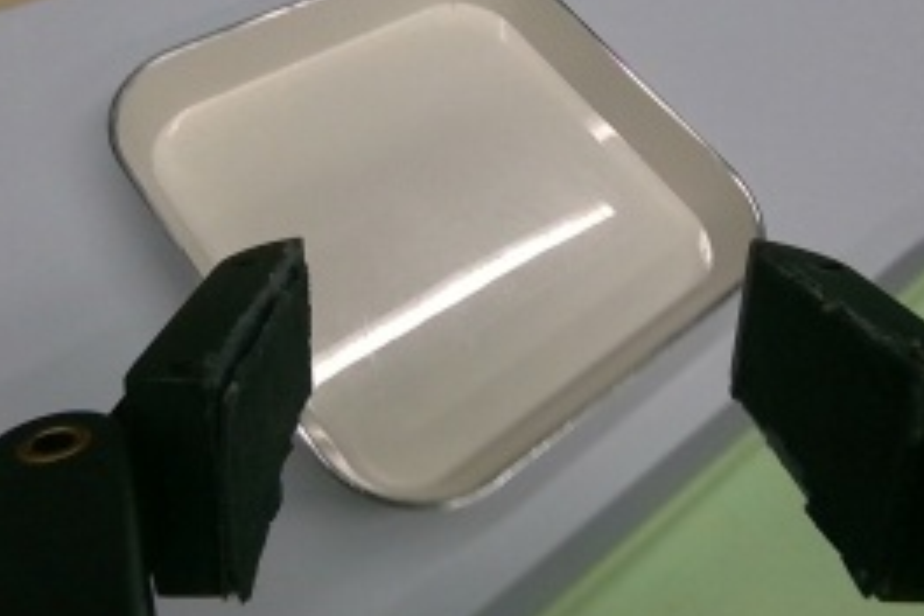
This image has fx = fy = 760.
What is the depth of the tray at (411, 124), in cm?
23.4
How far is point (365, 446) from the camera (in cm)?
19.2
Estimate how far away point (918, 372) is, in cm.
6.8
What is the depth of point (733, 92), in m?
0.281
